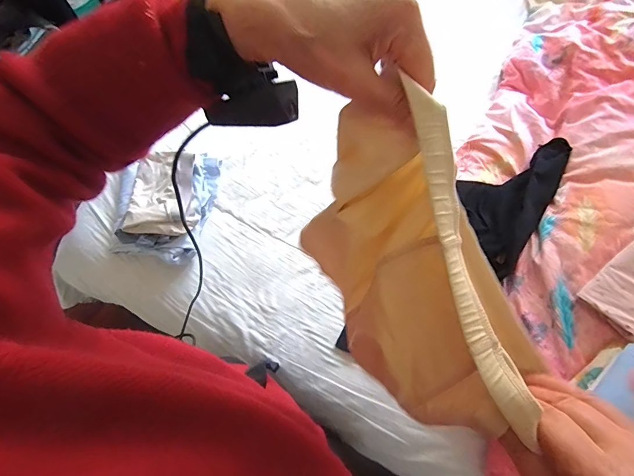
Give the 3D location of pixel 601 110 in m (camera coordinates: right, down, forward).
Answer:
(0.651, -0.293, 0.849)

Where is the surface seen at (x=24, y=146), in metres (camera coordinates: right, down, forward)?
(-0.213, -0.066, 0.251)

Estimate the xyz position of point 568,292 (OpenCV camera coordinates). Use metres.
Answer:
(0.502, 0.109, 0.739)

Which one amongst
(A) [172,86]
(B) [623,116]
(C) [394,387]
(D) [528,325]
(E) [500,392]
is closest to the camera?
(E) [500,392]

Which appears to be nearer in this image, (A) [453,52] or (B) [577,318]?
(B) [577,318]

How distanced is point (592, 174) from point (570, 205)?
0.292 ft

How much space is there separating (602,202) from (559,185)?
9.2cm

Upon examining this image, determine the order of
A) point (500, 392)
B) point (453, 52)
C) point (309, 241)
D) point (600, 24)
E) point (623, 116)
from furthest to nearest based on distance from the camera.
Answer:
1. point (453, 52)
2. point (600, 24)
3. point (623, 116)
4. point (309, 241)
5. point (500, 392)

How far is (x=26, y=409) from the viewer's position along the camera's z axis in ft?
0.534

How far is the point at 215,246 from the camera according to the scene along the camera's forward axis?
86.7cm

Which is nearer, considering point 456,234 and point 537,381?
point 456,234

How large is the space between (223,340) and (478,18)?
1.217 metres

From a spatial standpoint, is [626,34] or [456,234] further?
[626,34]

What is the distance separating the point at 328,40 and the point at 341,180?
9.4 cm

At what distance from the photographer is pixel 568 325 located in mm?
729

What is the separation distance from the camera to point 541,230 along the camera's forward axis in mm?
792

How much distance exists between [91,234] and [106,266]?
0.618ft

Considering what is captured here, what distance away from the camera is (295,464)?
0.826 feet

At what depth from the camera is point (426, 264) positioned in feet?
0.820

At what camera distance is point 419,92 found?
8.26 inches

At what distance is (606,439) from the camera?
0.192 metres

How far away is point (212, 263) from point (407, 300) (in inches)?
26.68

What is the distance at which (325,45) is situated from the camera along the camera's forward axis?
0.660 ft
